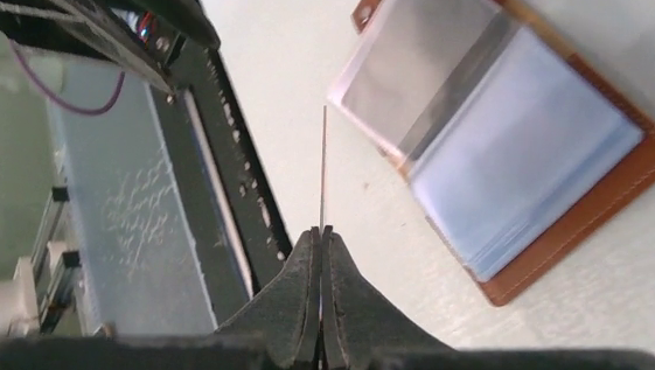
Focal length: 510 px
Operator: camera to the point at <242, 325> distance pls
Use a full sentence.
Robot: The photo places the point at <242, 325> at a depth of 3.2 inches.
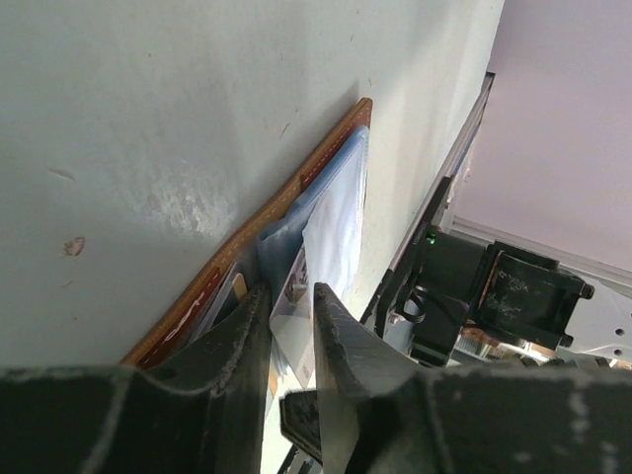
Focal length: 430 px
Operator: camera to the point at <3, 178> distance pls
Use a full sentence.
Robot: The photo places the point at <3, 178> at a depth of 2.3 inches.
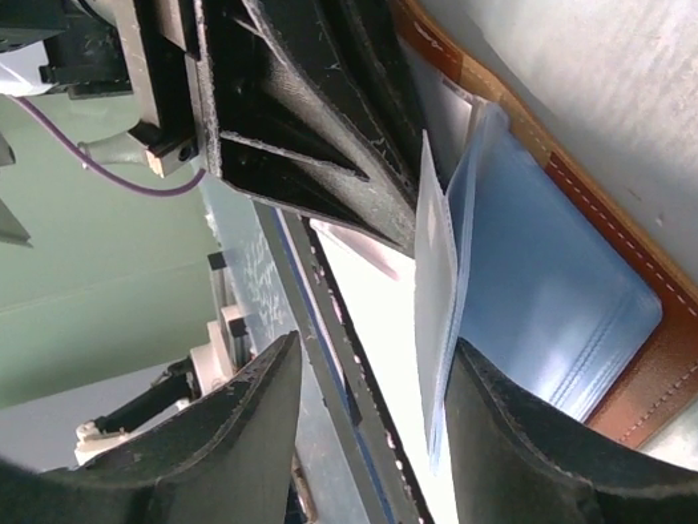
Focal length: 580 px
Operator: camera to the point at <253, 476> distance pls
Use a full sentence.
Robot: The photo places the point at <253, 476> at a depth of 3.5 inches.
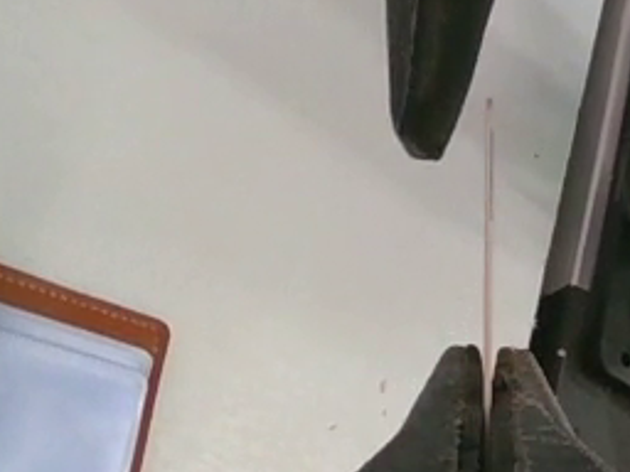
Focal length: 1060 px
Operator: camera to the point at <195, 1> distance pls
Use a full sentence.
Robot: The photo places the point at <195, 1> at a depth of 14.4 inches.
